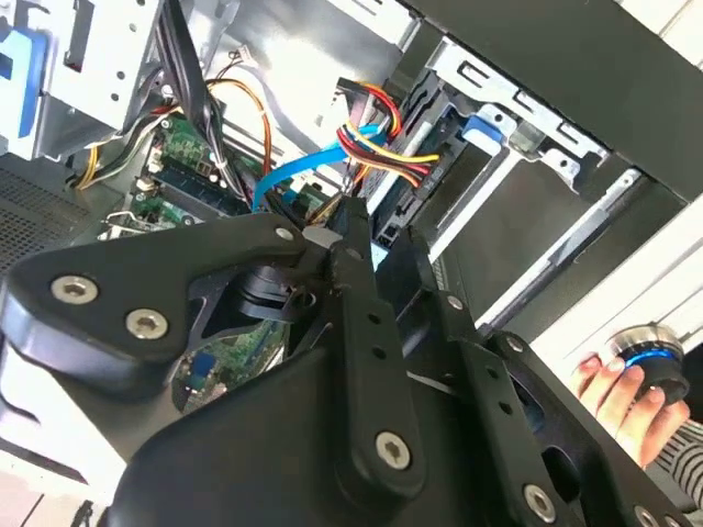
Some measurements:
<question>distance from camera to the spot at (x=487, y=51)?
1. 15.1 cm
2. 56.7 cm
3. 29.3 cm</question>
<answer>1</answer>
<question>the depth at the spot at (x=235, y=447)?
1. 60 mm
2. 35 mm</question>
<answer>1</answer>
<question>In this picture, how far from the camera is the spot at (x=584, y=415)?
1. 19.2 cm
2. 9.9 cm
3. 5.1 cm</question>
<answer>2</answer>
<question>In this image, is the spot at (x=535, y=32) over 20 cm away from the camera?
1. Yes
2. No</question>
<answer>2</answer>
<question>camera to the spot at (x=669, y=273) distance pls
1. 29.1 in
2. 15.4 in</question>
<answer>2</answer>
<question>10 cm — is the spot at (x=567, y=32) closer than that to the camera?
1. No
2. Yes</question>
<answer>1</answer>
